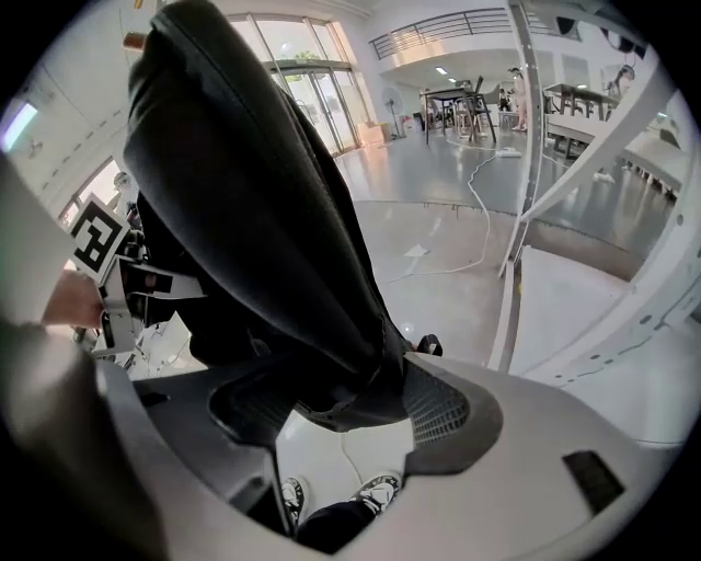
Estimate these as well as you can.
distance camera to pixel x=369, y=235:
110 centimetres
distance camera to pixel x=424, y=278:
78 centimetres
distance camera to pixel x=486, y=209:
54 centimetres
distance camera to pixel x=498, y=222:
53 centimetres
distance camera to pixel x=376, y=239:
109 centimetres
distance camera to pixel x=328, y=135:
330 centimetres
